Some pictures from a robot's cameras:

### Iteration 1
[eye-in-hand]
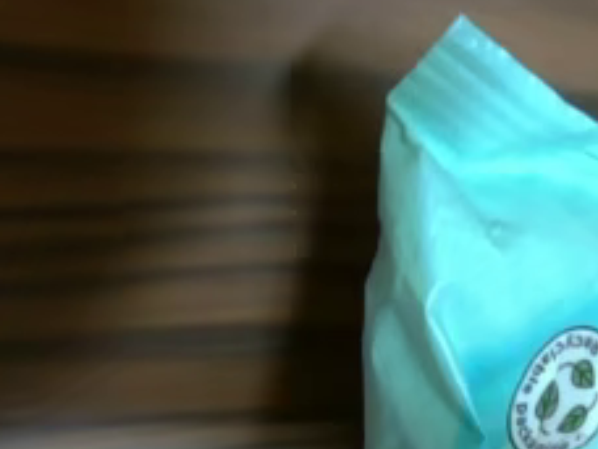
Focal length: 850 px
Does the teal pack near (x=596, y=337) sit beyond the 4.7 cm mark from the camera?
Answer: Yes.
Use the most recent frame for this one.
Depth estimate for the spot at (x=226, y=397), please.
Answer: 10.5 cm.

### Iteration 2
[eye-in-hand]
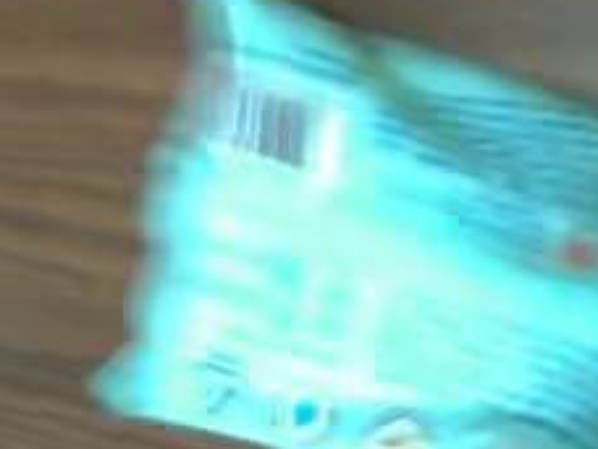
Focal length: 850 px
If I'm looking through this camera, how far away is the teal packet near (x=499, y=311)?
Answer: 15.0 cm.
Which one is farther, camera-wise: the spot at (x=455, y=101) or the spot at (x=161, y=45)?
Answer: The spot at (x=161, y=45).
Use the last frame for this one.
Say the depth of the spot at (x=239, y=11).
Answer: 17.3 cm.

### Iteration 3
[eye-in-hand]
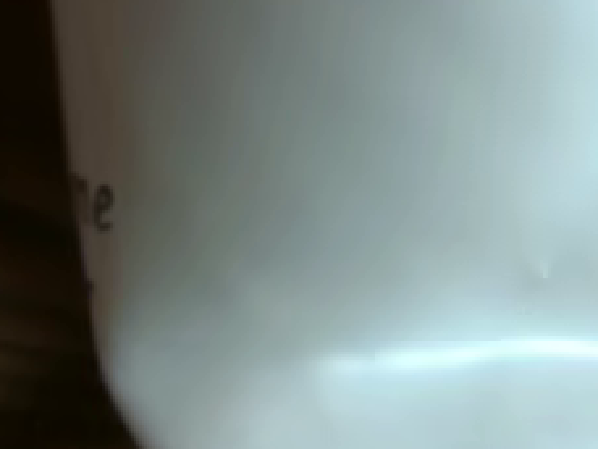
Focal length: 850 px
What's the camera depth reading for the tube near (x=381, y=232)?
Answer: 6.1 cm.
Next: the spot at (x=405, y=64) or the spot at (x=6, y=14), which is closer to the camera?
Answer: The spot at (x=405, y=64).

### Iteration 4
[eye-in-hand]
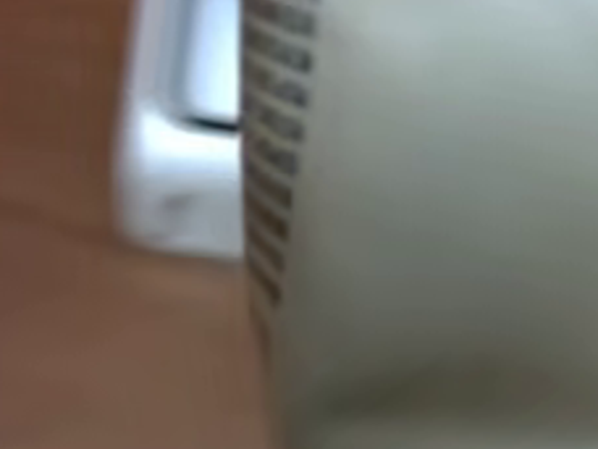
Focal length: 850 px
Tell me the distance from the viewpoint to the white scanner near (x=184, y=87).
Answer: 33.9 cm.
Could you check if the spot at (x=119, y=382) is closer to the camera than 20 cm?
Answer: No.

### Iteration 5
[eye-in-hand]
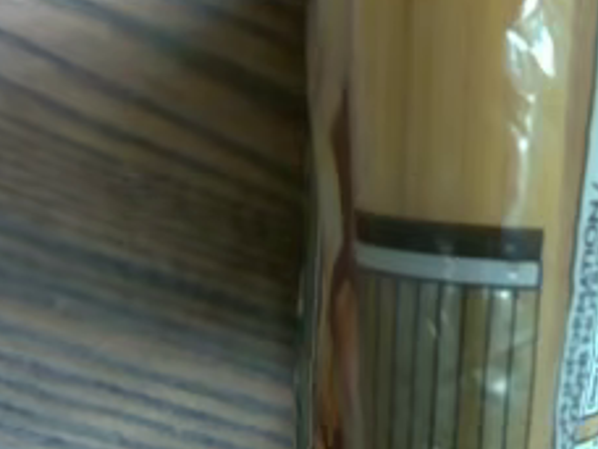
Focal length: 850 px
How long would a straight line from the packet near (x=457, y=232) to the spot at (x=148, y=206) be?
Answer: 9.1 cm.
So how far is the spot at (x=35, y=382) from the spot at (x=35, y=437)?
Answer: 0.9 cm.
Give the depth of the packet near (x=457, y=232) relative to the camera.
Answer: 5.7 cm.
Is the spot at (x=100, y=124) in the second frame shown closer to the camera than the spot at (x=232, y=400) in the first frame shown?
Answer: No.
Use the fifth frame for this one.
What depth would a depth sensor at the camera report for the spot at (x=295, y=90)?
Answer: 14.3 cm.
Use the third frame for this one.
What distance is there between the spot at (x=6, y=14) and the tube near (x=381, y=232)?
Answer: 7.4 cm.
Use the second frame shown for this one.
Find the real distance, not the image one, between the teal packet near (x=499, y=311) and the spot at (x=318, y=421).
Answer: 4.8 cm.
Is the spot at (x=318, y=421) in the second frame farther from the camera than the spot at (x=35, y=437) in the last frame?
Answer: Yes.
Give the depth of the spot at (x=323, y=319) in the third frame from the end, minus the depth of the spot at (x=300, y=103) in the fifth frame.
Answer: -8.2 cm.
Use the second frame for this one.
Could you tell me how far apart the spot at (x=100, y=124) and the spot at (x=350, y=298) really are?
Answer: 7.1 cm.
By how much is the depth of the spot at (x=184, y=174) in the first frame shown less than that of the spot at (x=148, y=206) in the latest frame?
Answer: 4.4 cm.
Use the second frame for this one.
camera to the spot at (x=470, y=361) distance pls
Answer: 15.5 cm.
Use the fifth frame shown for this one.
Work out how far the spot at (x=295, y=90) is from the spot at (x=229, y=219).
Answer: 2.3 cm.
